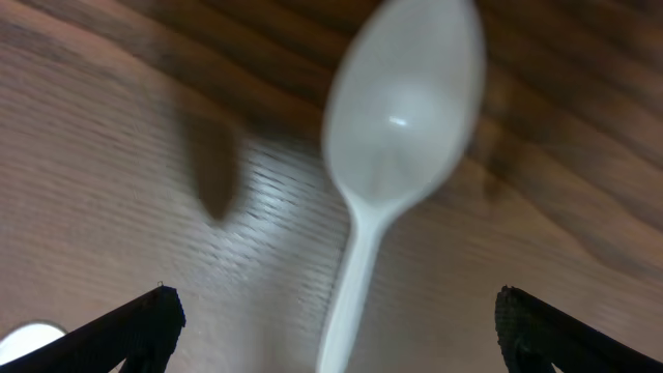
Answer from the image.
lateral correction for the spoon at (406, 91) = Right
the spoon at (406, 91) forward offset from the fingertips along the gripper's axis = 32 millimetres
